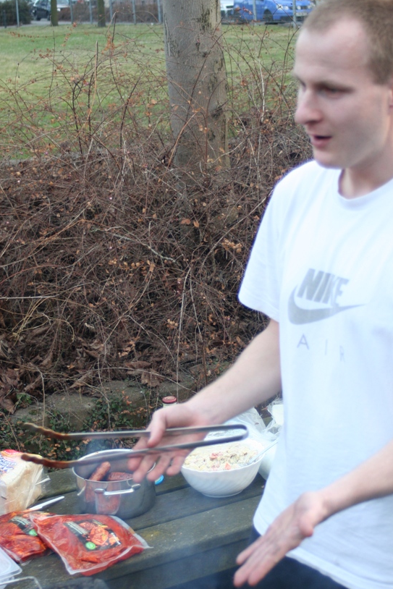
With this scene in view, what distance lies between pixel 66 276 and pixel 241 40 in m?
2.44

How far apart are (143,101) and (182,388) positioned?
7.55ft

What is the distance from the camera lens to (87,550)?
248cm

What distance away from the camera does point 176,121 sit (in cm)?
487

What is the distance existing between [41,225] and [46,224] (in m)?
0.04

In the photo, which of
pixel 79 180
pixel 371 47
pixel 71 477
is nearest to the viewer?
pixel 371 47

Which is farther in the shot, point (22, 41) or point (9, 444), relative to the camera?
point (22, 41)

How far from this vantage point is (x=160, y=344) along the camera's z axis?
4.19 meters

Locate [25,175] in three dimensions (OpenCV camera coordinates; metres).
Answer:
(-1.16, -0.80, 4.71)

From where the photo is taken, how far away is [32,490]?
292cm

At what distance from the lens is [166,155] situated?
15.8ft

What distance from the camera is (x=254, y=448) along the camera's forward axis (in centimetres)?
305

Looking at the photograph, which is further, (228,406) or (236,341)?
(236,341)

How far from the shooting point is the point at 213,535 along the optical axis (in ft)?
8.81

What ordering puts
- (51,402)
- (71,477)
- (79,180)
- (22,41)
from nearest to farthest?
(71,477) < (51,402) < (79,180) < (22,41)

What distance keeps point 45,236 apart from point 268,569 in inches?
134

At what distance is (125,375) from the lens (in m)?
4.10

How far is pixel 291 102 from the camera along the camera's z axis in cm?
517

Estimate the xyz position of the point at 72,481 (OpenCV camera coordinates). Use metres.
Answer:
(-0.56, 0.84, 3.09)

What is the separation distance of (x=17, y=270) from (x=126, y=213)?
0.79 metres

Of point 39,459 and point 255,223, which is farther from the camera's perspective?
point 255,223

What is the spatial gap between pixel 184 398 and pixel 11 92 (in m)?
2.54

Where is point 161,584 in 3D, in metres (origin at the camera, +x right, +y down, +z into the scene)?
(-0.14, 1.13, 2.65)
